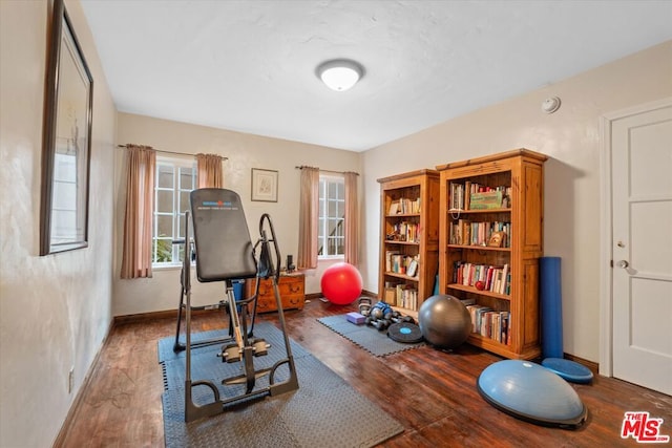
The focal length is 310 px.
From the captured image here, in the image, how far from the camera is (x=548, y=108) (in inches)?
116

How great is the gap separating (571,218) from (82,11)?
407 cm

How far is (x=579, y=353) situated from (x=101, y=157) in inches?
178

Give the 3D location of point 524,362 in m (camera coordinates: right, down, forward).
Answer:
(1.37, 1.01, 2.27)

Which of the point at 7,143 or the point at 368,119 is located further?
the point at 368,119

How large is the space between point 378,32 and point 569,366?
3033 mm

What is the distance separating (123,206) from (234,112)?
5.77 feet

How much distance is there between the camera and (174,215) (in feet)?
13.9

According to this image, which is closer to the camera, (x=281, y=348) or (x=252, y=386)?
(x=252, y=386)

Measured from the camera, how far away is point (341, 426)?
6.21 ft

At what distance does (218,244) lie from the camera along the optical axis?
2.44m

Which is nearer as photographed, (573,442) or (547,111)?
(573,442)

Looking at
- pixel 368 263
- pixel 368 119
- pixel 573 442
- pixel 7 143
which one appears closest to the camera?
pixel 7 143

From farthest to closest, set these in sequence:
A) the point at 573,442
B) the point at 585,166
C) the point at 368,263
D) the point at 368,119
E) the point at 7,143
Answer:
the point at 368,263, the point at 368,119, the point at 585,166, the point at 573,442, the point at 7,143

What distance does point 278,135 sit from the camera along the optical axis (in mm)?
4730

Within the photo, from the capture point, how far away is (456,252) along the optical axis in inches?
142

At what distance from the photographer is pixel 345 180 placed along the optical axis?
5.40m

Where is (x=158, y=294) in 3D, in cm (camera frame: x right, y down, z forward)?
(-229, 90, 402)

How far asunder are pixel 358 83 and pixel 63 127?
90.9 inches

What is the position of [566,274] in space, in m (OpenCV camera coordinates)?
(2.10, 0.46, 2.84)

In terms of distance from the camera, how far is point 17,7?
1.14m

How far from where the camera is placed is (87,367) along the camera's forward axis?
2.35 meters

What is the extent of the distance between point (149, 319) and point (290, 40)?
3634mm
